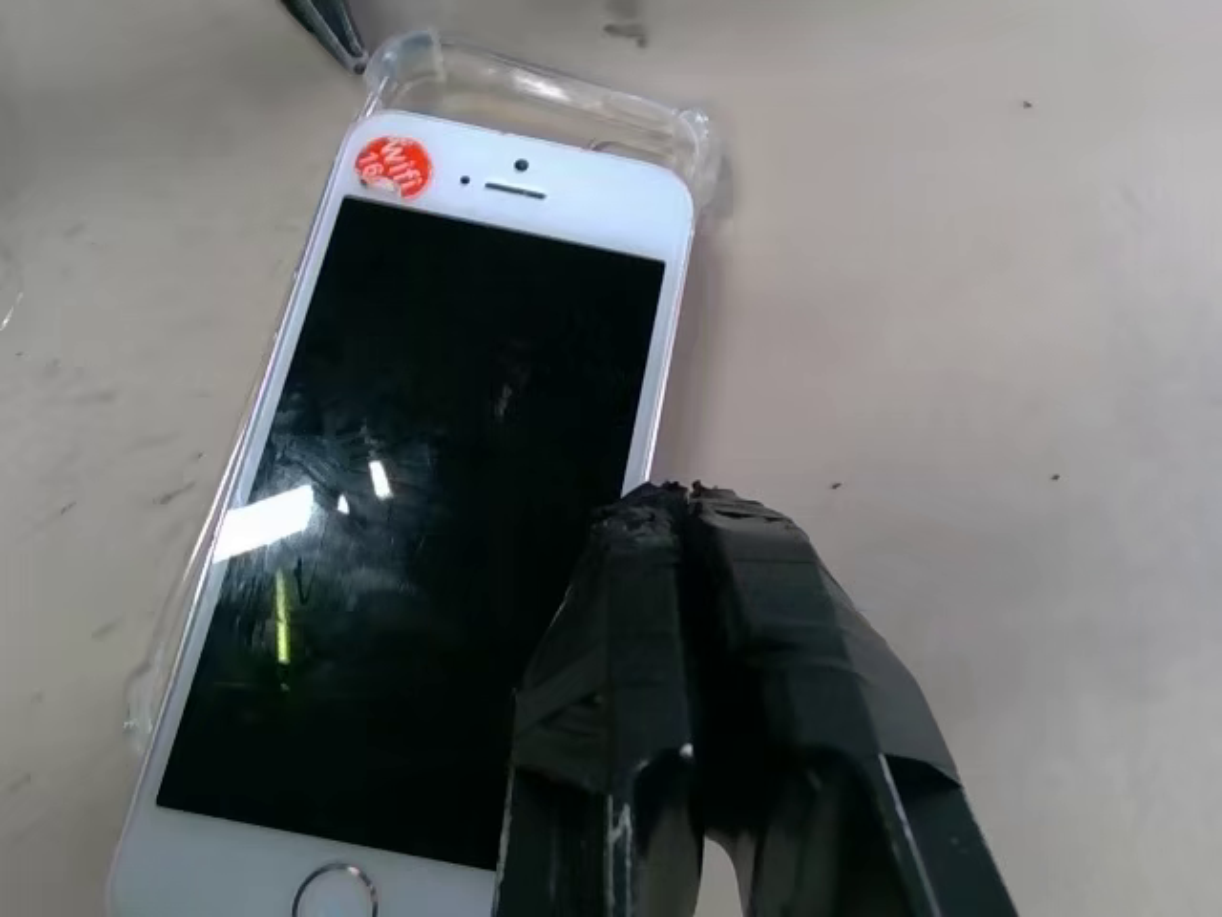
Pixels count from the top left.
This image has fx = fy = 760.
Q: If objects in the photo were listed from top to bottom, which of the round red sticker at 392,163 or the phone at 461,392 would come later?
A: The phone
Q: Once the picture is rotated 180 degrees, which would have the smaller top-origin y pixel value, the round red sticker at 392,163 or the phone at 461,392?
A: The phone
